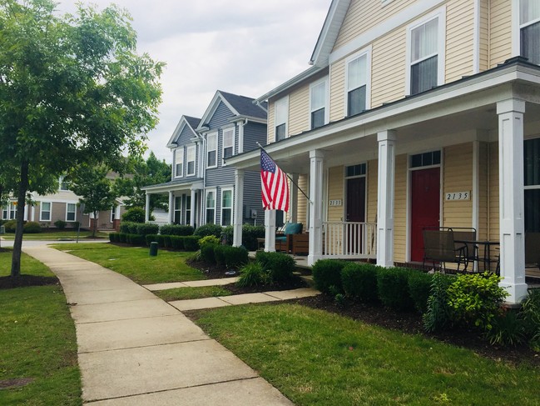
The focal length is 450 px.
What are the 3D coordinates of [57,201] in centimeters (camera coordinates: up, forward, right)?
(16, 4319, -2047)

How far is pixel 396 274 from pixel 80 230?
42.0m

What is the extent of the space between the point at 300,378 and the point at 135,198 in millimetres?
37101

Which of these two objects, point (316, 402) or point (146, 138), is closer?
point (316, 402)

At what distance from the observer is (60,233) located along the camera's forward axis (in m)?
40.6

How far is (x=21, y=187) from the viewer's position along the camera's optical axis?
419 inches

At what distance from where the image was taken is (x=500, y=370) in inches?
169

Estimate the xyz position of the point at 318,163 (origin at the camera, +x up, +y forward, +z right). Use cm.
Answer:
(89, 1015, 109)

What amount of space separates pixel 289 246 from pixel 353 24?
622cm

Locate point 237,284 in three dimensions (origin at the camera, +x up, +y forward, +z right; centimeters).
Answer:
(-174, 955, -69)

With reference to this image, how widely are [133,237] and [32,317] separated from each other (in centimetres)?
1749

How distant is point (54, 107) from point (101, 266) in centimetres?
595

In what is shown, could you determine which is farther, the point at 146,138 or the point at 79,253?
the point at 79,253

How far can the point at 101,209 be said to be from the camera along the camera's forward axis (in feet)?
113

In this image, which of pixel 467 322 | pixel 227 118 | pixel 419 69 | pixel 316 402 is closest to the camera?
pixel 316 402

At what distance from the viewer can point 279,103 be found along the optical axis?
15633 mm

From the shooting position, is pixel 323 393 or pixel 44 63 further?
pixel 44 63

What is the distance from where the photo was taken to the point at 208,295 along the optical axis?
8.70 metres

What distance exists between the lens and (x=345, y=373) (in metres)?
4.30

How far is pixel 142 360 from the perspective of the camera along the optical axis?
489 cm

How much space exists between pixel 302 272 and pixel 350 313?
332cm

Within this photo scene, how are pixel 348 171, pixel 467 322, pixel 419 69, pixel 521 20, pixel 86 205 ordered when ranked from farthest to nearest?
1. pixel 86 205
2. pixel 348 171
3. pixel 419 69
4. pixel 521 20
5. pixel 467 322

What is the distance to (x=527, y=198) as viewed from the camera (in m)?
7.93
